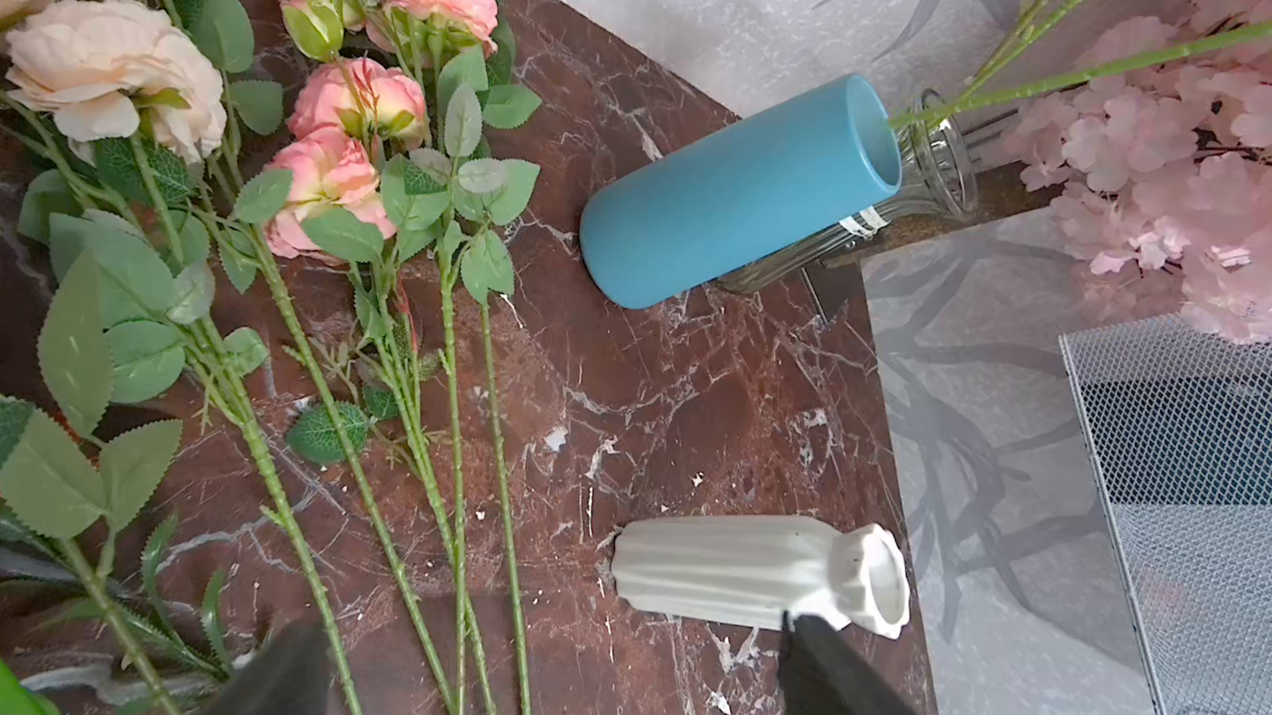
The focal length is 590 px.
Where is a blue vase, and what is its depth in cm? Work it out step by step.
Pixel: (801, 164)
Opposite edges: (711, 135), (765, 254)
Apparent size = sqrt((765 - 711)^2 + (254 - 135)^2) = 131 px
Physical size: about 8.3 cm
Depth = focal length * physical size / apparent size = 590 * 8.3 / 131 = 37.4 cm
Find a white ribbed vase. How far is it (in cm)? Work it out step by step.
Pixel: (743, 567)
Opposite edges: (613, 560), (907, 582)
Apparent size = sqrt((907 - 613)^2 + (582 - 560)^2) = 295 px
Physical size: about 18.0 cm
Depth = focal length * physical size / apparent size = 590 * 18.0 / 295 = 36.0 cm
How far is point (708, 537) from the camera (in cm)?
37.5
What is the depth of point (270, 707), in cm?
7.7
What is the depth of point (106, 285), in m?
0.250
